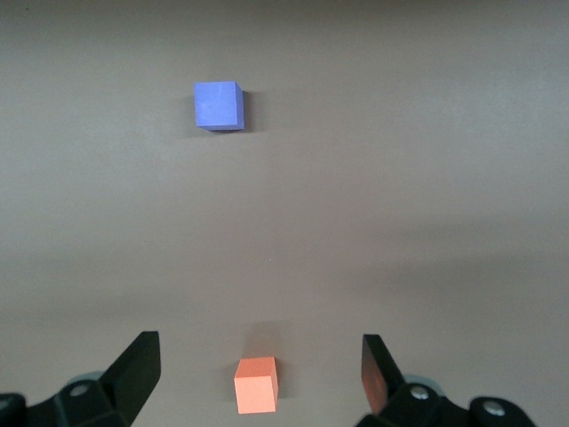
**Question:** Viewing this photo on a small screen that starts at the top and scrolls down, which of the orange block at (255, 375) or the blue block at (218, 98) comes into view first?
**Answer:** The blue block.

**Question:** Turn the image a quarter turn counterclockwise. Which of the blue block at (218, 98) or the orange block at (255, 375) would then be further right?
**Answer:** The orange block.

